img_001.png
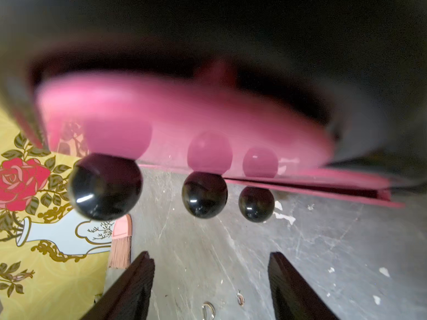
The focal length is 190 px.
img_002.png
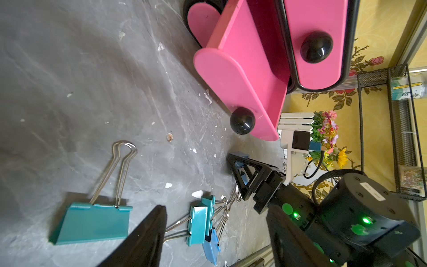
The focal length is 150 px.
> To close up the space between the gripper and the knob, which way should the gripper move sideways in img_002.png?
right
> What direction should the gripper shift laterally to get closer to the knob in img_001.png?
left
